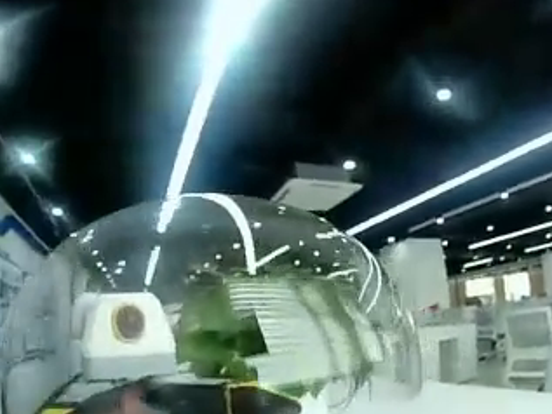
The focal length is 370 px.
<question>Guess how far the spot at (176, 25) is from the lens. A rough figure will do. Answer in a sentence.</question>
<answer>The camera is separated from the spot at (176, 25) by 216 centimeters.</answer>
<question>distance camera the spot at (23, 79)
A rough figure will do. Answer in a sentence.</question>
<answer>The camera sees the spot at (23, 79) at a depth of 224 centimeters.</answer>
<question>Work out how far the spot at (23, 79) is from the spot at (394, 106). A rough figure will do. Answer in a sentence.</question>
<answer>The distance from the spot at (23, 79) to the spot at (394, 106) is 302 centimeters.</answer>
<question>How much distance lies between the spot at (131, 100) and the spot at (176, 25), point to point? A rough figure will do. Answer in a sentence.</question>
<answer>Going straight from the spot at (131, 100) to the spot at (176, 25) covers 87 centimeters.</answer>
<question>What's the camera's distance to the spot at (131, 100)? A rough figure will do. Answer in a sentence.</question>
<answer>The camera sees the spot at (131, 100) at a depth of 277 centimeters.</answer>
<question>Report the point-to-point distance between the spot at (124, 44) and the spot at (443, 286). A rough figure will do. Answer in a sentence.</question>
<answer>distance from the spot at (124, 44) to the spot at (443, 286) is roughly 514 centimeters</answer>
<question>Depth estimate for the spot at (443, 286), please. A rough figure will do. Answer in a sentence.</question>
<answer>In camera coordinates, the spot at (443, 286) has a depth of 517 centimeters.</answer>
